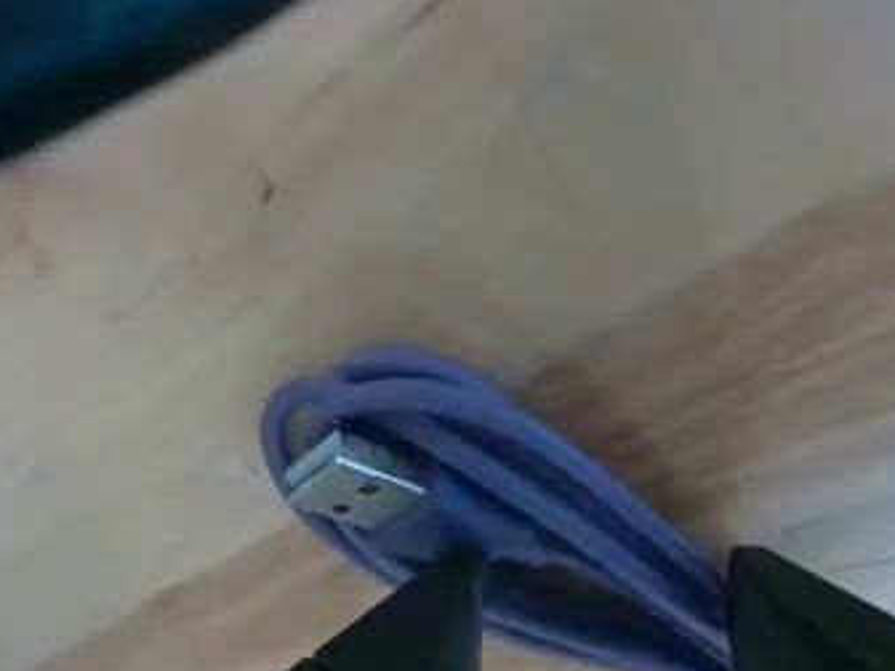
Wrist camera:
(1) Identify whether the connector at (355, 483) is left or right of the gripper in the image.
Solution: Left
